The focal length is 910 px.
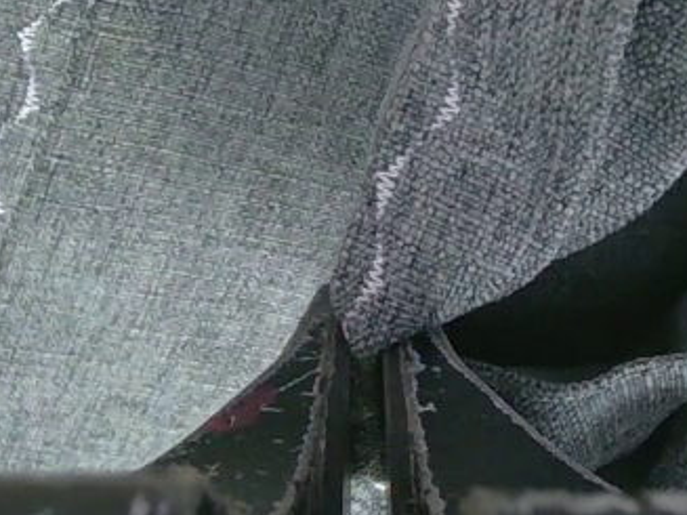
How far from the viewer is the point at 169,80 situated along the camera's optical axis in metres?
0.154

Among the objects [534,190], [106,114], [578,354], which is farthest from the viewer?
[578,354]

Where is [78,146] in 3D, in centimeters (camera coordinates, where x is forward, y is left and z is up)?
(15.9, 4.6, 2.0)

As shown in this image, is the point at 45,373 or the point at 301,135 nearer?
the point at 301,135

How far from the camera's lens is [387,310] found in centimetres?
11.5

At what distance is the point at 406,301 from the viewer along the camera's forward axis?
0.376 ft

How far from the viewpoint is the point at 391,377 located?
10.3 cm

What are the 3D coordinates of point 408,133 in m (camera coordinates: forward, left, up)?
(0.110, -0.008, 0.015)

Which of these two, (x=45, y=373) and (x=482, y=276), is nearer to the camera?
(x=482, y=276)

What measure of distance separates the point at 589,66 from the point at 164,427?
13.6cm

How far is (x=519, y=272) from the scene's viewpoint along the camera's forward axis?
115mm

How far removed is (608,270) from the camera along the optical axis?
0.590 feet

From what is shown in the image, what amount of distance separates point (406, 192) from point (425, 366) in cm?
2.2

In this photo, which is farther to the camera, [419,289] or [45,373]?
[45,373]

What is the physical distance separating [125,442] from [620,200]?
128mm

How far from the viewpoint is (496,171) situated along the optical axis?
0.363ft

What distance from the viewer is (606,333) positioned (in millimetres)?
186

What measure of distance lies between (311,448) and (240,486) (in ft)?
0.041

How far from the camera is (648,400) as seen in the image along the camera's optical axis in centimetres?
15.9

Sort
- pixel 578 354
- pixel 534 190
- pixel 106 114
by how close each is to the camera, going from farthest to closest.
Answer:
1. pixel 578 354
2. pixel 106 114
3. pixel 534 190

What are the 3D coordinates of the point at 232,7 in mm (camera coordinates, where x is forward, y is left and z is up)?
(148, 18, 41)

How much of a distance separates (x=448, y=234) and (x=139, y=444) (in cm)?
12.1

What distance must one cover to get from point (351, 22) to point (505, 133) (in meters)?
0.053
